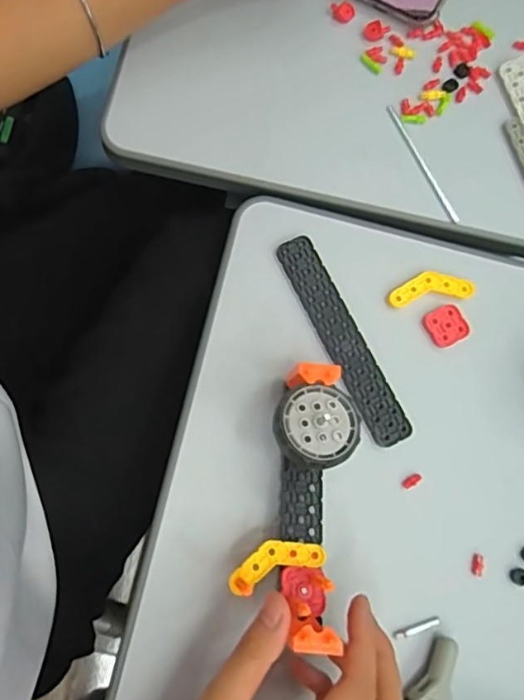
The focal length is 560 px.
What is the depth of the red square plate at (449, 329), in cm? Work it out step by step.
Endpoints: (434, 308), (456, 344)
Physical size ≈ 2.9 cm
Size in pixels = √((456 − 434)² + (344 − 308)²) = 42 px
Distance = focal length × physical size / size in pixels = 560 × 2.9 / 42 = 38.7 cm
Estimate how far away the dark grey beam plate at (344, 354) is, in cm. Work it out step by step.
Endpoints: (289, 240), (397, 444)
Physical size ≈ 15.6 cm
Size in pixels = √((397 − 289)² + (444 − 240)²) = 231 px
Distance = focal length × physical size / size in pixels = 560 × 15.6 / 231 = 37.8 cm
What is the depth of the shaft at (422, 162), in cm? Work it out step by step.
Endpoints: (387, 106), (457, 224)
Physical size ≈ 10.0 cm
Size in pixels = √((457 − 387)² + (224 − 106)²) = 137 px
Distance = focal length × physical size / size in pixels = 560 × 10.0 / 137 = 40.9 cm
